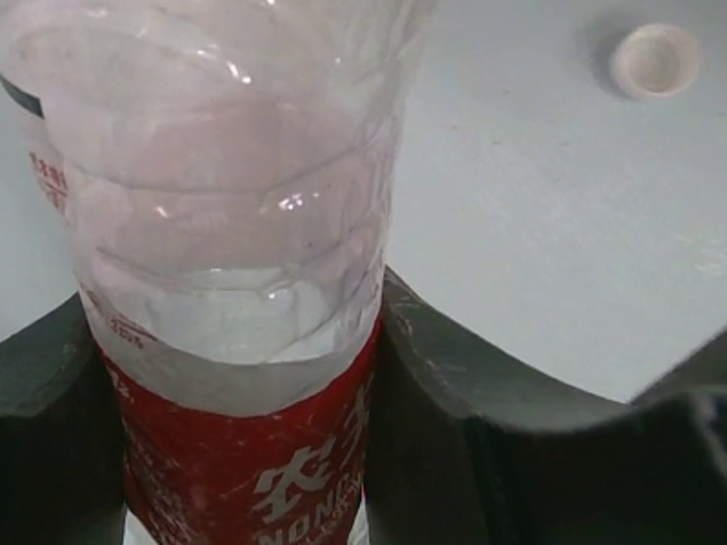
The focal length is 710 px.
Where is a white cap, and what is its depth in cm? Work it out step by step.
Pixel: (658, 55)
Endpoints: (656, 24), (656, 97)
Size in pixels = 97 - 24 = 73 px
Real size: about 3.1 cm
Distance from the camera = focal length * real size / size in pixels = 710 * 3.1 / 73 = 30.2 cm
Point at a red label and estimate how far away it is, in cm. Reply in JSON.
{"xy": [249, 500], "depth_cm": 9.6}
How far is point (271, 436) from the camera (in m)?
0.090
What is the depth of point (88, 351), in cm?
9.3
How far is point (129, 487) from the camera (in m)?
0.115
